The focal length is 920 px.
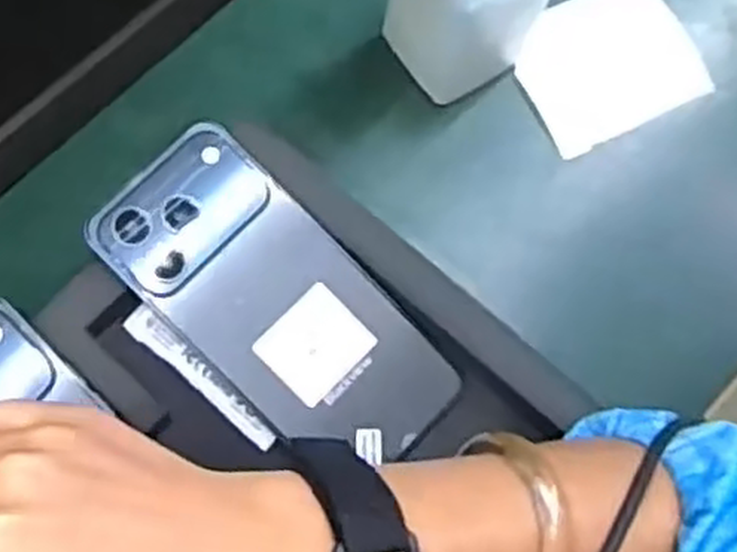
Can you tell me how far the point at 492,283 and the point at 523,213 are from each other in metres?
0.038

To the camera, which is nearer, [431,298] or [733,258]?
[431,298]

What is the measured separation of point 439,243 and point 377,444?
4.15 inches

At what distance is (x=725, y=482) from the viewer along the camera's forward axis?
0.321 m

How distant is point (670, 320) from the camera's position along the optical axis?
442mm

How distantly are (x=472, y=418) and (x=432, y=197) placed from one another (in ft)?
0.358

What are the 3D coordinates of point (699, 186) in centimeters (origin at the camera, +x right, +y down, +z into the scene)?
(15.4, -4.2, 45.4)

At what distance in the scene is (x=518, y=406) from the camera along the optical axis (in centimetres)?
39.0

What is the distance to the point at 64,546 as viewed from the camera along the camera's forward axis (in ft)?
0.813

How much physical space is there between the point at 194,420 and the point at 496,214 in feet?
0.568

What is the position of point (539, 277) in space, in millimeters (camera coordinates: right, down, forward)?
(80, 1, 446)

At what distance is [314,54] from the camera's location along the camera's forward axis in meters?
0.440

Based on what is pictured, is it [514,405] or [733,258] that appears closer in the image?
[514,405]

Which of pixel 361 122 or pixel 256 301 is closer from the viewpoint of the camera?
pixel 256 301

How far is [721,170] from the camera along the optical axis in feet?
1.500

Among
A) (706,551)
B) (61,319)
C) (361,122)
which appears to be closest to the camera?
(706,551)

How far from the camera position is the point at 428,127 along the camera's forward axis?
0.446 meters

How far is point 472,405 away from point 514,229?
0.318ft

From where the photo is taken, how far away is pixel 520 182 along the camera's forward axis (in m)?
0.451

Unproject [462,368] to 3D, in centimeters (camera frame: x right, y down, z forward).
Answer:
(3.9, 3.9, 39.6)

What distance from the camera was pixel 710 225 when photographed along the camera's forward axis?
0.448 metres

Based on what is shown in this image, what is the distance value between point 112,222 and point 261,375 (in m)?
0.088

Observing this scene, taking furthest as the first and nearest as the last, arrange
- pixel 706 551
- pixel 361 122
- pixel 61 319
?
pixel 361 122
pixel 61 319
pixel 706 551
